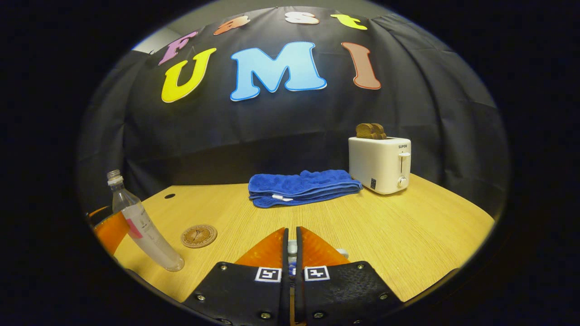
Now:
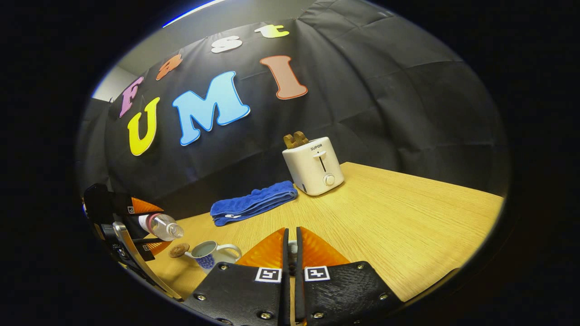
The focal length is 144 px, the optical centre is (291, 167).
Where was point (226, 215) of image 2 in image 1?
[274, 196]
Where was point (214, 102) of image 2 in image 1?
[285, 65]
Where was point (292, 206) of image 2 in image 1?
[358, 201]
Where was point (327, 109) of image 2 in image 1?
[394, 111]
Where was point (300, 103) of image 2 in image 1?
[372, 96]
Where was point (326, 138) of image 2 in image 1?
[408, 140]
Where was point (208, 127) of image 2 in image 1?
[272, 88]
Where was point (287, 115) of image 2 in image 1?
[358, 103]
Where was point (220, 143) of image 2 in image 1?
[281, 109]
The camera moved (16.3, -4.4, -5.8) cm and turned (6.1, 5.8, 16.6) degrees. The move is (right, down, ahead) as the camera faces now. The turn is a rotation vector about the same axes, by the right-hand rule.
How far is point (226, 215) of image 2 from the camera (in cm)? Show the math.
Same point in image 1: (274, 196)
Lens distortion: too large to triangulate
Depth by eye ≈ 43.1 cm
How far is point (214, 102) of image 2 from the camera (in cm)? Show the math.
Same point in image 1: (285, 65)
Lens distortion: too large to triangulate
Depth by eye ≈ 54.7 cm
